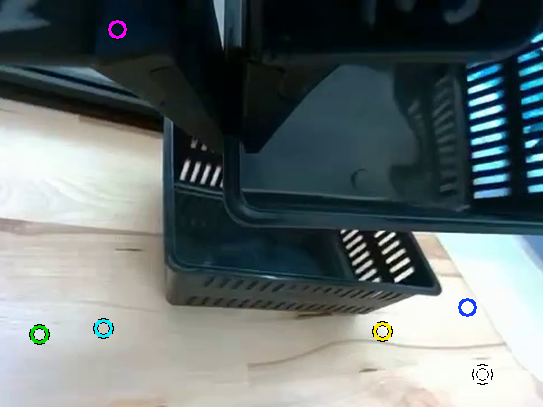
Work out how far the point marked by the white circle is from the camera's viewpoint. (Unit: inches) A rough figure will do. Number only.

10

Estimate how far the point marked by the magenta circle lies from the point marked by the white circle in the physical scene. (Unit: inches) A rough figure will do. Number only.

12

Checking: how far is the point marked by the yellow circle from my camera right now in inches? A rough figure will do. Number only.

10

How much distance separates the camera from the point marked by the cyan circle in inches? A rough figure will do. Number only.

7

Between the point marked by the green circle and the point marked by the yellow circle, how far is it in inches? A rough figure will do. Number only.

8

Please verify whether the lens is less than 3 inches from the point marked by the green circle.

no

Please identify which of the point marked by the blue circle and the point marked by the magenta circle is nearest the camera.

point marked by the magenta circle

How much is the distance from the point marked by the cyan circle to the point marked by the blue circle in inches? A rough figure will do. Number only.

11

